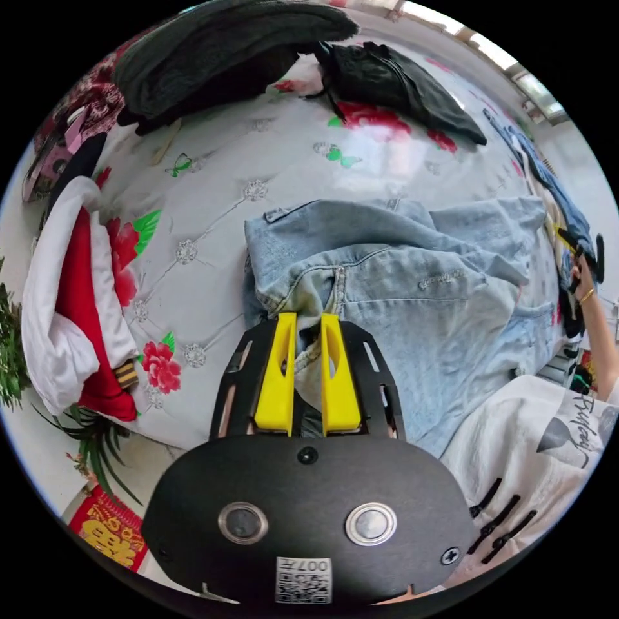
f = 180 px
What depth does the camera see pixel <180, 397> at? Report lengths in cm.
18 centimetres.
Measure the straight-line distance from pixel <358, 189> to pixel <173, 343>. Report lengths in cm.
28 centimetres.
How far does pixel <173, 343> lie from the point of view of this shot? Report lengths in cm.
18 centimetres.
What depth does the camera see pixel <383, 196> at? Report lengths in cm.
18 centimetres.
What's the depth of pixel <358, 189> in this frame? Report lengths in cm.
18 centimetres.
Looking at this photo, what's the depth of pixel <209, 375>? Report lengths in cm.
18 centimetres.
